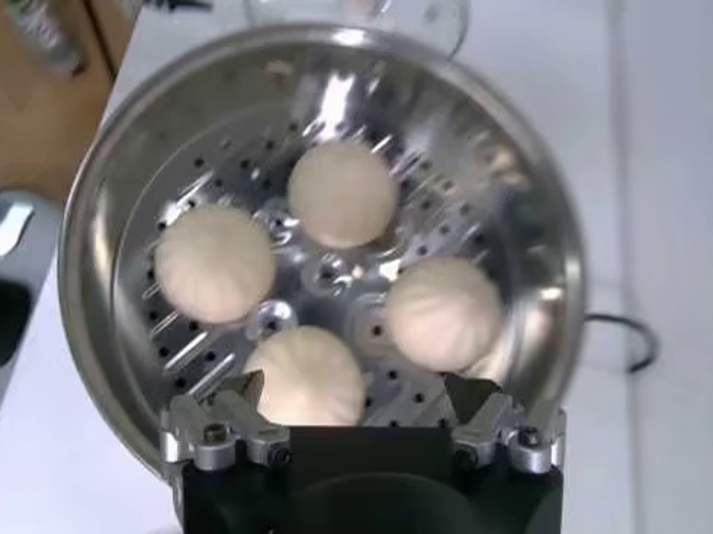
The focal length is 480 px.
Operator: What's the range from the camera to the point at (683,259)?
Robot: 21.8 inches
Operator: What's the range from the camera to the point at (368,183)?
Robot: 12.4 inches
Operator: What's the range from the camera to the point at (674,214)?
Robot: 22.4 inches
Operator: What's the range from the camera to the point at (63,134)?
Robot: 49.3 inches
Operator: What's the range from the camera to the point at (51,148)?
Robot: 48.6 inches
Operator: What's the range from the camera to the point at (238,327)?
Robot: 12.4 inches
